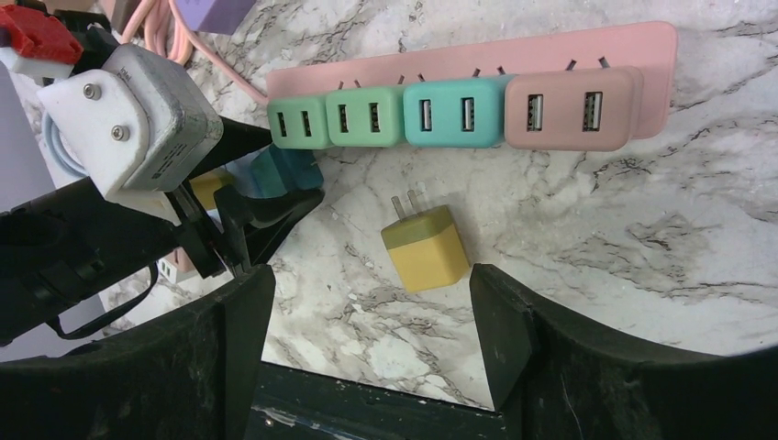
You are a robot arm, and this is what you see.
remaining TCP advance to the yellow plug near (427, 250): 0.056 m
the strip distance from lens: 0.167 m
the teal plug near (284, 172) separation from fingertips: 0.158 m
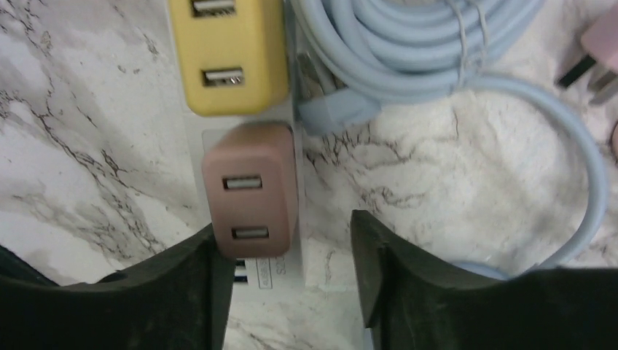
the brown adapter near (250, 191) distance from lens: 0.100 m
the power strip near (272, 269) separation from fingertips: 0.035 m
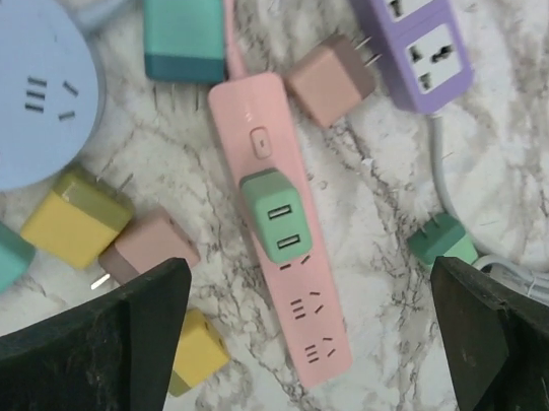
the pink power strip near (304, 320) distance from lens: 0.314 m
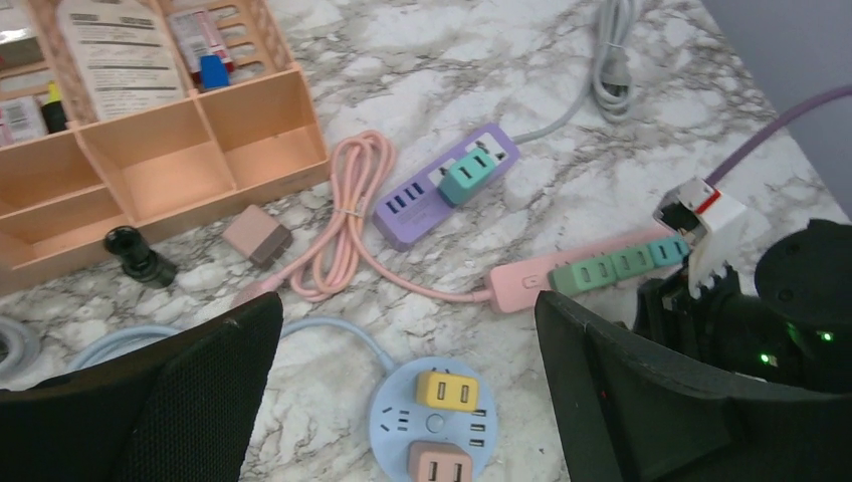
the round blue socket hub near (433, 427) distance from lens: 0.354 m
